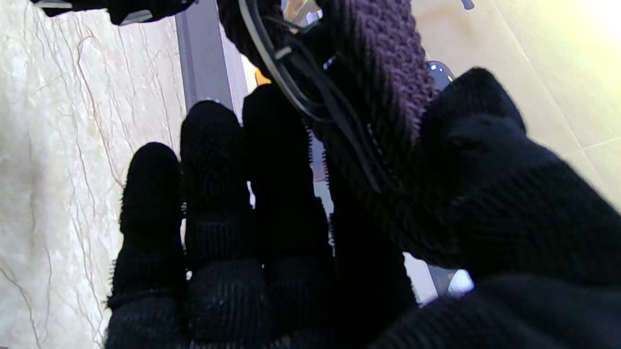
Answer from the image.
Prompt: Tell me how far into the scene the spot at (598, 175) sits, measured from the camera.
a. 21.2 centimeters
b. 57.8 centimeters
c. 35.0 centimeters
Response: c. 35.0 centimeters

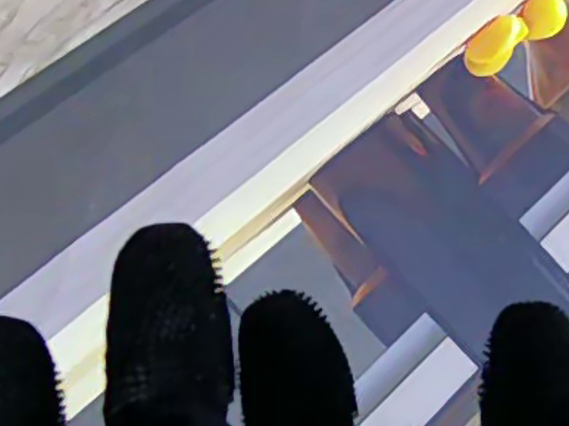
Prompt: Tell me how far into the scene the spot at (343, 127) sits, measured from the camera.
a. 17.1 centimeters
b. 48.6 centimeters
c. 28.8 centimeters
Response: b. 48.6 centimeters

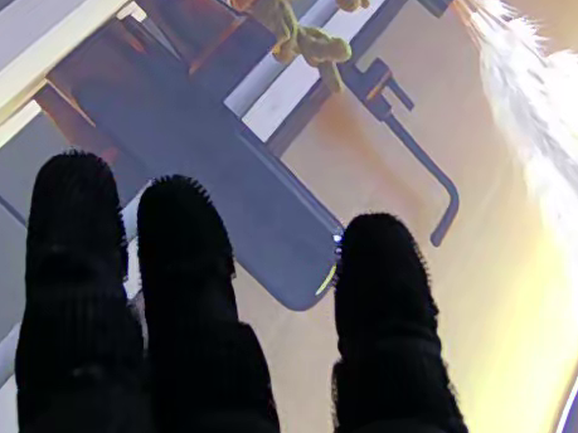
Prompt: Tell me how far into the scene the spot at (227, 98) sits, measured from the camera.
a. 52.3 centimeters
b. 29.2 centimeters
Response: a. 52.3 centimeters

